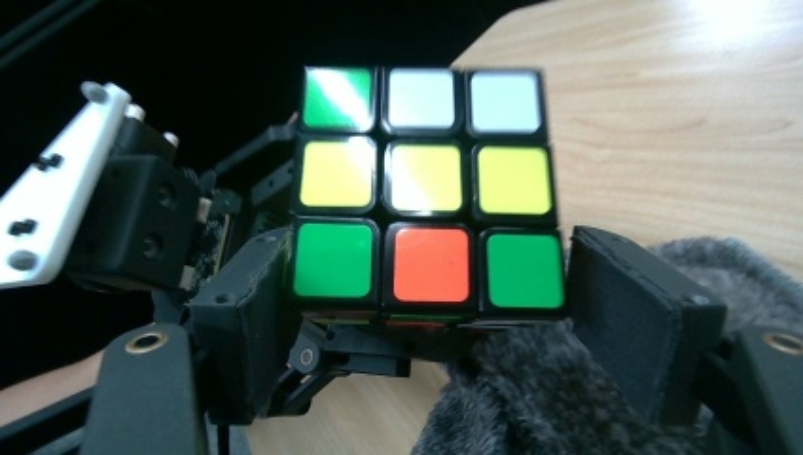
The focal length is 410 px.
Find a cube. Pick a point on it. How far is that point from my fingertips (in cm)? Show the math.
Where the fingertips would meet: pixel (432, 251), depth ≈ 11.2 cm
Cube: pixel (427, 190), depth ≈ 8.6 cm
Ahead = object depth - fingertip depth = 8.6 - 11.2 = -2.6 cm
Right of the fingertips ≈ -0.3 cm
Down from the fingertips ≈ -1.4 cm
Distance = √(ahead² + right² + down²) = √((-2.6)² + (-0.3)² + (-1.4)²) = 3.0 cm
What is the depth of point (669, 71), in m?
0.318
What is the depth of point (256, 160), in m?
0.166
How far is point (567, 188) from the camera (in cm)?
28.9
